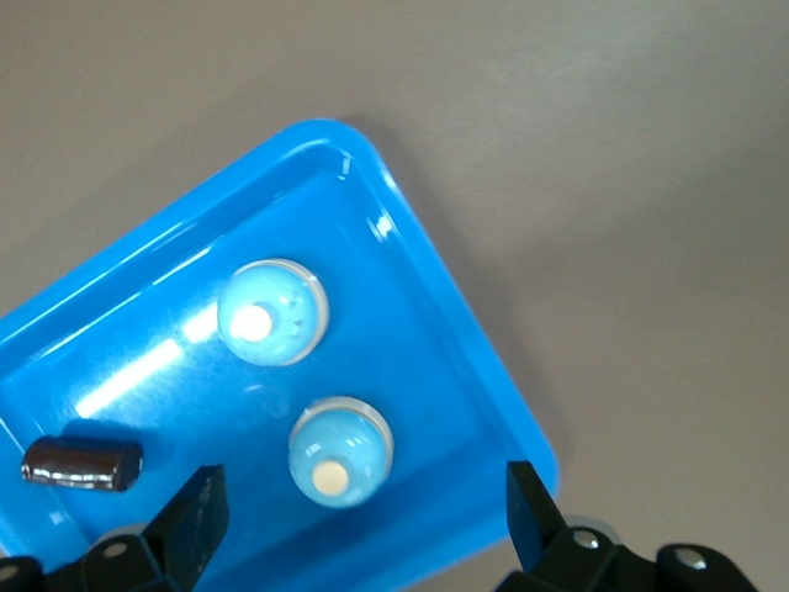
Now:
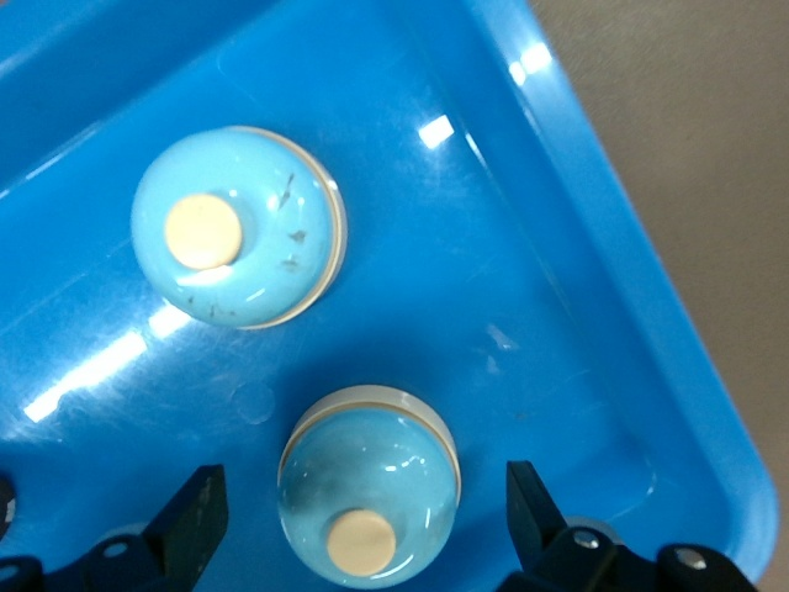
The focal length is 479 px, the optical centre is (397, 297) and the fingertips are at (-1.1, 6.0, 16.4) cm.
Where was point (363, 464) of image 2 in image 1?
[332, 439]
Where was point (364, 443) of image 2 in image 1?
[334, 427]
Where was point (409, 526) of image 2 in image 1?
[356, 471]
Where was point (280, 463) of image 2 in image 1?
[290, 439]
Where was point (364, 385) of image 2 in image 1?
[337, 396]
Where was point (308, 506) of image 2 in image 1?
[304, 461]
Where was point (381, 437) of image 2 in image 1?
[343, 424]
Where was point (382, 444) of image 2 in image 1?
[344, 428]
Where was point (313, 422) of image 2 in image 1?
[309, 417]
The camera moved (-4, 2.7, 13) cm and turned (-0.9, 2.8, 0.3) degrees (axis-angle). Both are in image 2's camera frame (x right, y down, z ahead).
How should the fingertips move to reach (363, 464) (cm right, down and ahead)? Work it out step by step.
Same point in image 1: (332, 439)
Lens distortion: small
With the camera's turn undone = (332, 439) rotated by (0.9, -2.8, -0.3) degrees = (309, 432)
Disparity in x = 309 - 363 = -54 px
Pixels from centre = 309 - 397 = -88 px
Depth = (focal length * move right - pixels from centre * move ahead) / disparity = (479 * (-4) - (-88) * 13) / (-54) = (-1916 - (-1144)) / (-54) = -772 / (-54) = 14.3 cm
Right of the camera = (x - centre x) * depth / focal length = (363 - 397) * 14.3 / 479 = -1.0 cm
Down from the camera = (y - centre y) * depth / focal length = (464 - 297) * 14.3 / 479 = 5.0 cm
From the fingertips = (right, down, depth) - fingertips = (-1.0, 5.0, 14.3) - (-1.1, 6.0, 16.4) = (0.1, -1.0, -2.1) cm
Between the fingers? maybe
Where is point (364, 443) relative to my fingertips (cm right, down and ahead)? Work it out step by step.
Same point in image 1: (334, 427)
Lens distortion: small
With the camera's turn undone = (334, 427) rotated by (0.9, -2.8, -0.3) degrees = (311, 420)
Disparity in x = 311 - 364 = -53 px
Pixels from centre = 311 - 397 = -86 px
Depth = (focal length * move right - pixels from centre * move ahead) / disparity = (479 * (-4) - (-86) * 13) / (-53) = (-1916 - (-1118)) / (-53) = -798 / (-53) = 15.1 cm
Right of the camera = (x - centre x) * depth / focal length = (364 - 397) * 15.1 / 479 = -1.0 cm
Down from the camera = (y - centre y) * depth / focal length = (443 - 297) * 15.1 / 479 = 4.6 cm
From the fingertips = (right, down, depth) - fingertips = (-1.0, 4.6, 15.1) - (-1.1, 6.0, 16.4) = (0.1, -1.4, -1.3) cm
Between the fingers? maybe
